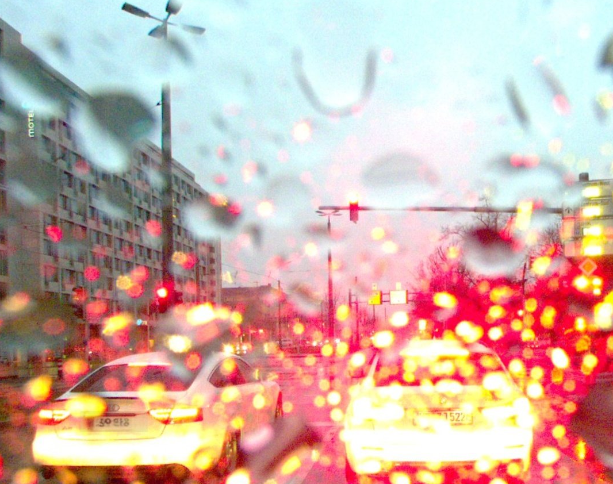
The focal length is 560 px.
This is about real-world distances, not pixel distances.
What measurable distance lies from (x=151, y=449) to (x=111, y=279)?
255 ft

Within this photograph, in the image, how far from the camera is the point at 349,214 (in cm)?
1754

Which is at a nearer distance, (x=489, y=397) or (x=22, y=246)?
(x=489, y=397)

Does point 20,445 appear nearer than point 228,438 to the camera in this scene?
Yes

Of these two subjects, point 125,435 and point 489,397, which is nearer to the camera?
point 489,397

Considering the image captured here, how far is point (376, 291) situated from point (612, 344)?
1456 inches

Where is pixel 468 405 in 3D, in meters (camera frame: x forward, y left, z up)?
(4.66, -1.45, -1.43)

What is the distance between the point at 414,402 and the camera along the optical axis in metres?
4.75

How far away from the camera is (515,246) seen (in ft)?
52.8

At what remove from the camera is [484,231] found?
54.1 ft

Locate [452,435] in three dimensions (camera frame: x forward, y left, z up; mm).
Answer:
(4591, -1285, -1673)

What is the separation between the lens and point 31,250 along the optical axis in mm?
65075

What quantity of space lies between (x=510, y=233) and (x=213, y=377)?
12.8 metres

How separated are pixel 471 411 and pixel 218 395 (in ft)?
8.76

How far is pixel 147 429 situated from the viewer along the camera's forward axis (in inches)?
209

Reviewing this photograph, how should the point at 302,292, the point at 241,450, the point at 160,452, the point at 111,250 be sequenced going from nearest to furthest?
1. the point at 160,452
2. the point at 241,450
3. the point at 302,292
4. the point at 111,250

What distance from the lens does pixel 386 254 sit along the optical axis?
226ft

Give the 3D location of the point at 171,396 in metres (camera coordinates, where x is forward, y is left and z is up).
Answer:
(5.44, 1.26, -1.48)

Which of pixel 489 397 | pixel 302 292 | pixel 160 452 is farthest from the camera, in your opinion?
pixel 302 292

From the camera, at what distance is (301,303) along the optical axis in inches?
1946

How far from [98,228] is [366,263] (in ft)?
114

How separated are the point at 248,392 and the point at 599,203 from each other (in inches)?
506

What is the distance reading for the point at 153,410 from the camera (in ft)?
17.5
